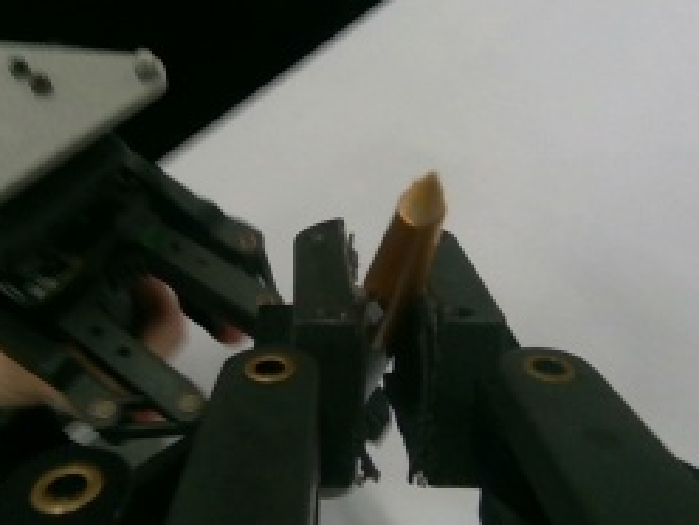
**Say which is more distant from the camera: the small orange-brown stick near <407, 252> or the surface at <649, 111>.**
surface at <649, 111>

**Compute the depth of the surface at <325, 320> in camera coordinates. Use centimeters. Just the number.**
8.0

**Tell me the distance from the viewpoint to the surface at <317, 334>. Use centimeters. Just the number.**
7.9

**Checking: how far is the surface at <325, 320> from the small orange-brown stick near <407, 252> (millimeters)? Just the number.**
15

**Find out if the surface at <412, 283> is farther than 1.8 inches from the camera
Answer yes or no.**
yes

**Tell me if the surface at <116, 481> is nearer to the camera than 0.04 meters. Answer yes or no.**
no

